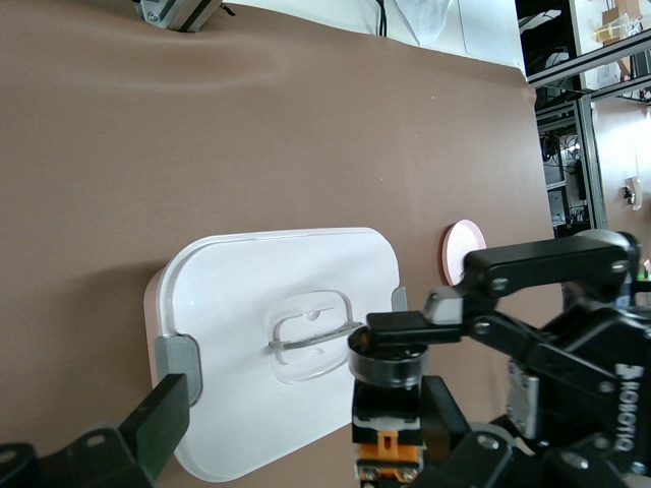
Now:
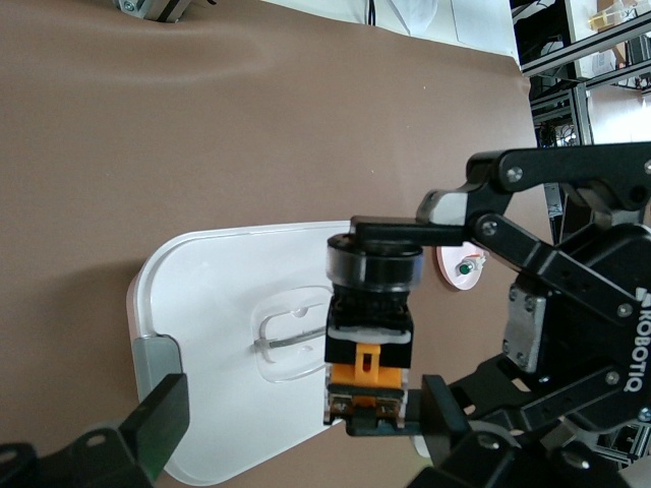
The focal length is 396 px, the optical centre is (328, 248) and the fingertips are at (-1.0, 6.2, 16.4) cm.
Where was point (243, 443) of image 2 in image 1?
[258, 441]
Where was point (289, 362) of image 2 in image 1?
[301, 364]
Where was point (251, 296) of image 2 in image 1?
[266, 299]
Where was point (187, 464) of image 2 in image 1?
[203, 459]
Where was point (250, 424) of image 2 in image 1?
[265, 423]
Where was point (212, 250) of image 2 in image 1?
[230, 254]
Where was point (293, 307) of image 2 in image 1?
[306, 310]
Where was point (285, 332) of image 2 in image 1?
[298, 335]
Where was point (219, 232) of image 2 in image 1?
[236, 236]
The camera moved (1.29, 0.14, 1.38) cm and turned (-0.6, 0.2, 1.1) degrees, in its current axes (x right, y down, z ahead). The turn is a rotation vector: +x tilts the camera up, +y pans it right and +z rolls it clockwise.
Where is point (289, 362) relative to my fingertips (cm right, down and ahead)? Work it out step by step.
Match in image 1: (301, 364)
Lens distortion: small
With the camera's turn undone = (301, 364) rotated by (0.6, -0.2, -1.1) degrees = (302, 360)
Disparity in x = 302 - 289 = 13 px
Pixels from centre = 302 - 328 = -26 px
Depth = (focal length * move right - pixels from centre * move ahead) / disparity = (396 * 1.29 - (-26) * 1.38) / 13 = (510.84 - (-35.88)) / 13 = 546.72 / 13 = 42.1 cm
Right of the camera = (x - centre x) * depth / focal length = (289 - 328) * 42.1 / 396 = -4.1 cm
Down from the camera = (y - centre y) * depth / focal length = (362 - 248) * 42.1 / 396 = 12.1 cm
Offset = (right, down, depth) - fingertips = (-4.1, 12.1, 42.1) - (-1.0, 6.2, 16.4) = (-3.1, 5.9, 25.7) cm
Would the fingertips close on that exact spot? no
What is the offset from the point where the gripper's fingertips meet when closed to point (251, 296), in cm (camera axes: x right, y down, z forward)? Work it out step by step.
Match in image 1: (266, 299)
Lens distortion: small
With the camera's turn undone = (266, 299) rotated by (0.6, -0.2, -1.1) degrees = (266, 296)
Disparity in x = 266 - 251 = 15 px
Pixels from centre = 266 - 328 = -62 px
Depth = (focal length * move right - pixels from centre * move ahead) / disparity = (396 * 1.29 - (-62) * 1.38) / 15 = (510.84 - (-85.56)) / 15 = 596.4 / 15 = 39.8 cm
Right of the camera = (x - centre x) * depth / focal length = (251 - 328) * 39.8 / 396 = -7.7 cm
Down from the camera = (y - centre y) * depth / focal length = (296 - 248) * 39.8 / 396 = 4.8 cm
Offset = (right, down, depth) - fingertips = (-7.7, 4.8, 39.8) - (-1.0, 6.2, 16.4) = (-6.7, -1.4, 23.4) cm
Would the fingertips close on that exact spot? no
